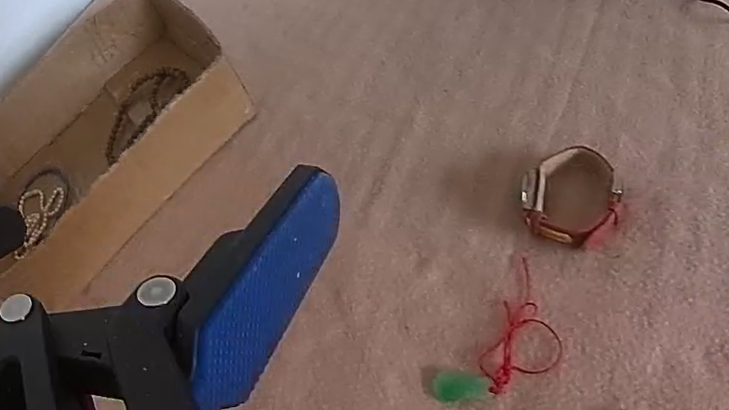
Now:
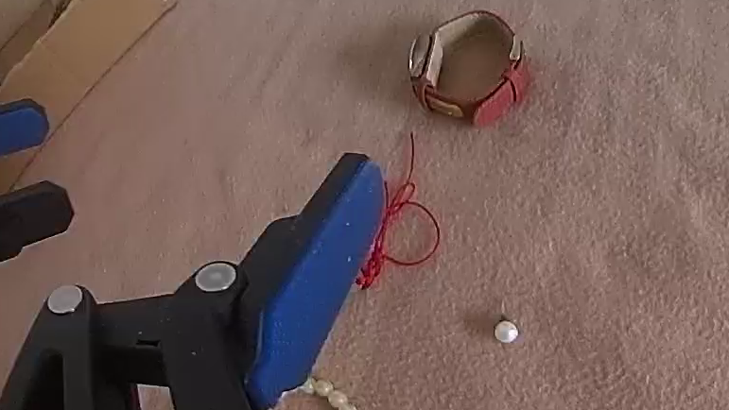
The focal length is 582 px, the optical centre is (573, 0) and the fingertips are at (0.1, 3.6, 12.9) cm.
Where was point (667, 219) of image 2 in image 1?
out of view
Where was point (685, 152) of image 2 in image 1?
out of view
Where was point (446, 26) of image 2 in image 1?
[550, 161]
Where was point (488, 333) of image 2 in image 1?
out of view
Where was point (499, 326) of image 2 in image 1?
out of view
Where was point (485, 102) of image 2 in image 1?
[594, 232]
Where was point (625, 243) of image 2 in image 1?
[719, 344]
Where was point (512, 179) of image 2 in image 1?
[619, 296]
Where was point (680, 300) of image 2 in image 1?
out of view
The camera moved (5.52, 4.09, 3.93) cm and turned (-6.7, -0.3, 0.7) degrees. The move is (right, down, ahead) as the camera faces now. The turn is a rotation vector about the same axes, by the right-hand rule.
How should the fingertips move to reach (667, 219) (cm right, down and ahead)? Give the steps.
Same point in image 1: out of view, so can't triangulate
Depth ≈ 23.6 cm
Right of the camera ≈ 4.0 cm
Down from the camera ≈ 9.4 cm
Offset = (right, down, depth) − fingertips = (4.0, 9.4, 23.6) − (0.1, 3.6, 12.9) = (3.9, 5.8, 10.7) cm
Between the fingers? no
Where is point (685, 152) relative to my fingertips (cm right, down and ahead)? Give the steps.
Same point in image 1: out of view, so can't triangulate
Depth ≈ 25.9 cm
Right of the camera ≈ 5.2 cm
Down from the camera ≈ 7.0 cm
Offset = (right, down, depth) − fingertips = (5.2, 7.0, 25.9) − (0.1, 3.6, 12.9) = (5.1, 3.4, 13.0) cm
Between the fingers? no
